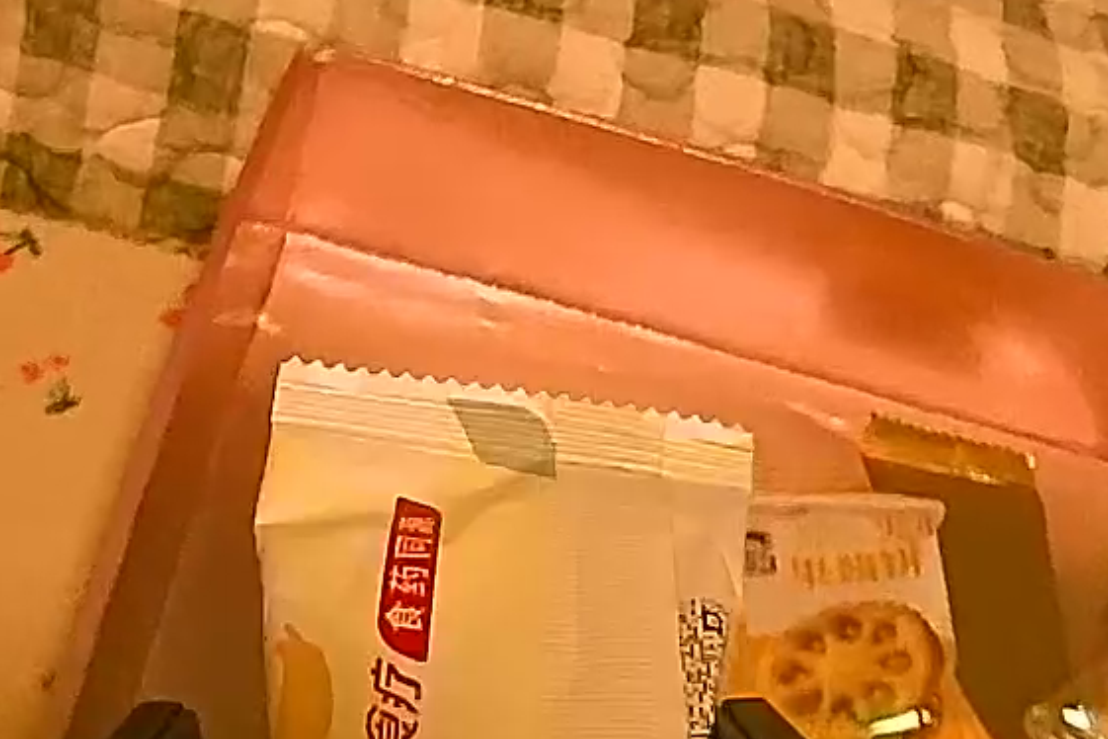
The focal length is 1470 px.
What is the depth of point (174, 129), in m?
0.292
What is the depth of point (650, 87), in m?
0.299
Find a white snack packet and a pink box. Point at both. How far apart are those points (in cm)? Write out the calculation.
White snack packet: at (500, 585), depth ≈ 16.3 cm
Pink box: at (413, 220), depth ≈ 29.8 cm
Offset in the image plane ≈ 5.8 cm
Depth offset = 29.8 − 16.3 = 13.5 cm
Distance = √(offset in the image plane² + depth offset²) = √(5.8² + 13.5²) = 14.7 cm
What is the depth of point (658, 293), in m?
0.304
